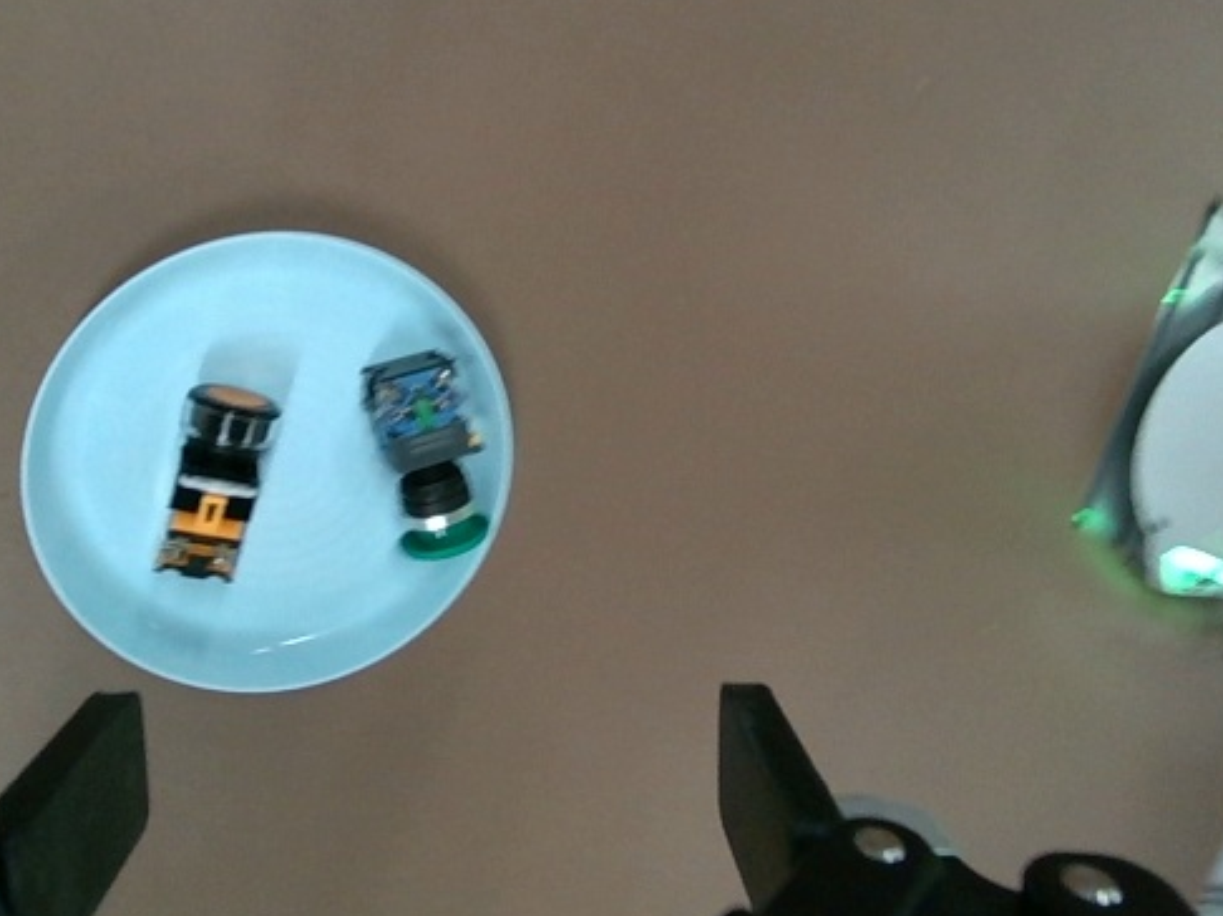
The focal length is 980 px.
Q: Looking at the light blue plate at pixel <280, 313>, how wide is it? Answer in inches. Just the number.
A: 7.3
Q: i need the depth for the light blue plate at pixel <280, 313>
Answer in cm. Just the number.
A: 37.9
